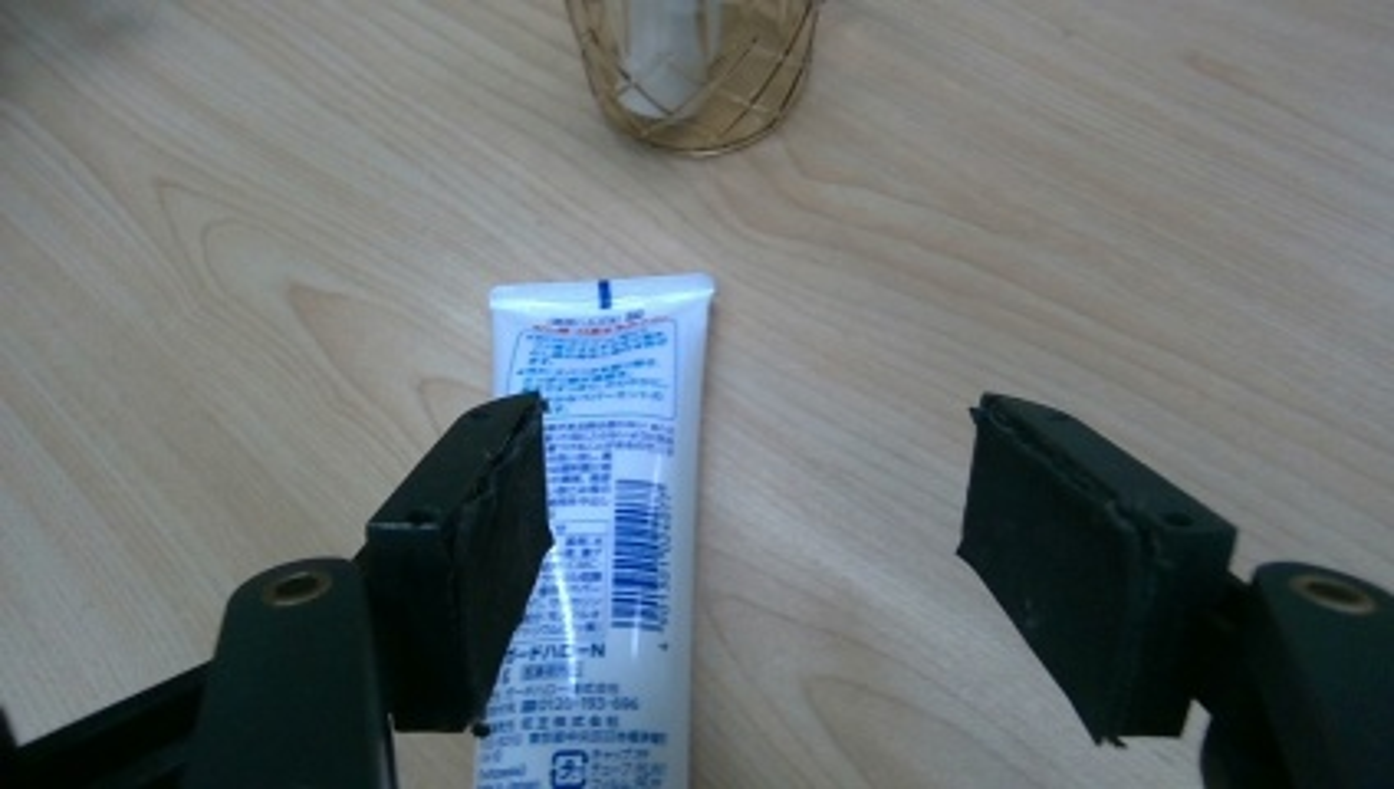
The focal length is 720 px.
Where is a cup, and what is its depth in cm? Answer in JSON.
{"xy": [695, 60], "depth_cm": 19.5}
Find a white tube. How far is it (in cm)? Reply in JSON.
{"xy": [596, 340], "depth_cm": 18.6}
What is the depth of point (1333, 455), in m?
0.171
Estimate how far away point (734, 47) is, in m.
0.195
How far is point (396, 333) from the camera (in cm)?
20.4
